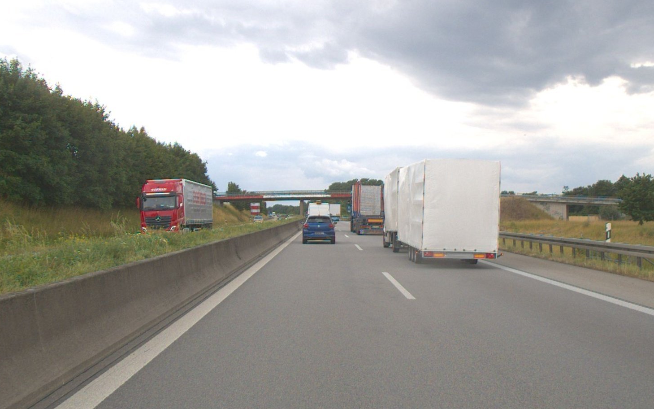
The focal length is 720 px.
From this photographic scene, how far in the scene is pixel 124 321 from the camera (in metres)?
8.69

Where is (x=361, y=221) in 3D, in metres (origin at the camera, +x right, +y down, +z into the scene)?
(2.56, 1.20, 53.04)

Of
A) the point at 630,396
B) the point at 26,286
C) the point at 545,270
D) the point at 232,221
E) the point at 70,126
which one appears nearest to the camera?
the point at 630,396

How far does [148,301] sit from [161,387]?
152 inches

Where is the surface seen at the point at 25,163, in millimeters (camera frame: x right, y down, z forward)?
(-21938, -2838, 53283)

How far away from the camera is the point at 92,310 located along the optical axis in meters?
7.82

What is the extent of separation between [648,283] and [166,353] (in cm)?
1196

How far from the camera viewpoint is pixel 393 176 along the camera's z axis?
30.0 metres

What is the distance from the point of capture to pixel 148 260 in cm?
1085

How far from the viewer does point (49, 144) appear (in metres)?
57.7

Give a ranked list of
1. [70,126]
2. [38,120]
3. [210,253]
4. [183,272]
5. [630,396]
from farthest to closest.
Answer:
[70,126]
[38,120]
[210,253]
[183,272]
[630,396]

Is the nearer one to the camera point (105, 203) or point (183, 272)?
point (183, 272)

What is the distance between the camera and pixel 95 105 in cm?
7711

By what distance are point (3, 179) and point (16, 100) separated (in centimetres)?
592

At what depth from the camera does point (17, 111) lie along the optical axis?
56190 mm

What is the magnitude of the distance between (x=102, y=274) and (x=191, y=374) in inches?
84.7

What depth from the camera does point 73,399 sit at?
5.97 m

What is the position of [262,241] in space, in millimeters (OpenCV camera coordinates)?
(-2561, 1412, 28781)

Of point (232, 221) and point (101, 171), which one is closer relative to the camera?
point (232, 221)

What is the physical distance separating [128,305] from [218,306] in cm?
280

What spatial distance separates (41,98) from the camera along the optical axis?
189 feet

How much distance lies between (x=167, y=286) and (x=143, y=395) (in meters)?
5.52

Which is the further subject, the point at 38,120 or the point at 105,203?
the point at 105,203
